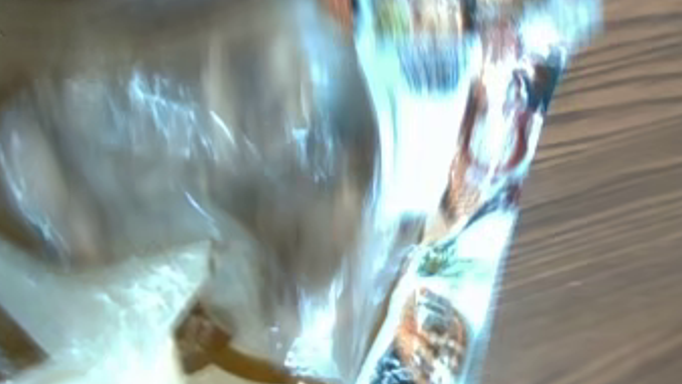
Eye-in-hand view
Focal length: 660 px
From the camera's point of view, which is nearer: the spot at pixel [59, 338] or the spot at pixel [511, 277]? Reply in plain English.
The spot at pixel [59, 338], I think.
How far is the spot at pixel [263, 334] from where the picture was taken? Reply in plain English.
I'd estimate 0.181 meters.
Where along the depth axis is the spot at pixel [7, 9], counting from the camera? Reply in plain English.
0.173 meters or so.
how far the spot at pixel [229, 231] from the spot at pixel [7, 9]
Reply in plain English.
Best guess: 0.078 meters.
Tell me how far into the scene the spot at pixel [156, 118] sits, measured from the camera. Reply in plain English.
Close to 0.160 meters.
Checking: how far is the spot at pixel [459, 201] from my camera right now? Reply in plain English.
Somewhere near 0.178 meters.
